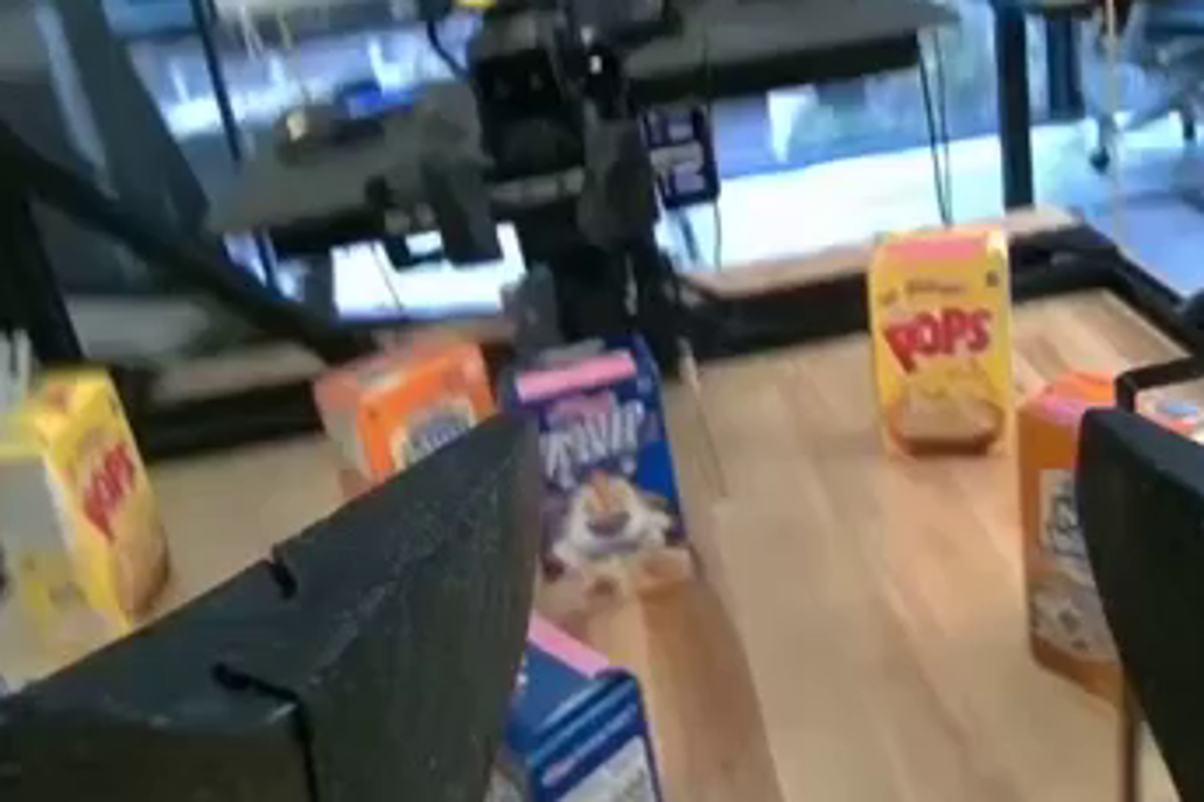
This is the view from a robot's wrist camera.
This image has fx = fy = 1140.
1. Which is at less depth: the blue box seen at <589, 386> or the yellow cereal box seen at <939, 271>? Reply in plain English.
The blue box, it seems.
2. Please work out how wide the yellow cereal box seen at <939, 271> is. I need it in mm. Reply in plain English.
Probably around 74 millimeters.
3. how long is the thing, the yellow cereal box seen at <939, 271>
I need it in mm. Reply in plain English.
I make the yellow cereal box seen at <939, 271> about 129 millimeters.
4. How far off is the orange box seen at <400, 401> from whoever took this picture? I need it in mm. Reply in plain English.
Approximately 553 millimeters.
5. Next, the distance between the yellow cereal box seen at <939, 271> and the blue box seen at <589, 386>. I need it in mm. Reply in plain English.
roughly 206 millimeters
